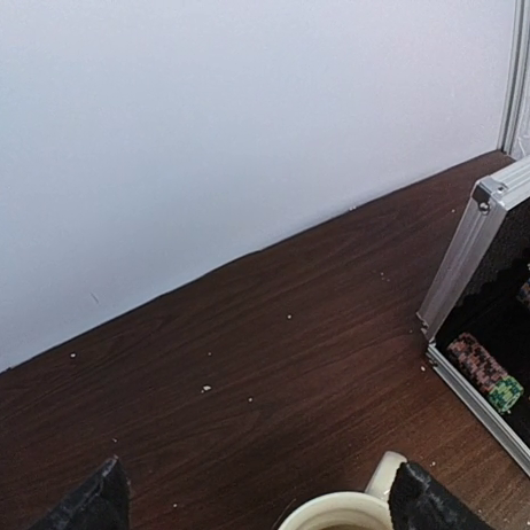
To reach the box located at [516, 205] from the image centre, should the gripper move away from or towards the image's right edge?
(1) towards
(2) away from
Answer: (1) towards
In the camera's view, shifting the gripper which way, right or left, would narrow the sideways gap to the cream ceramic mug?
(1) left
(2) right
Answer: (2) right
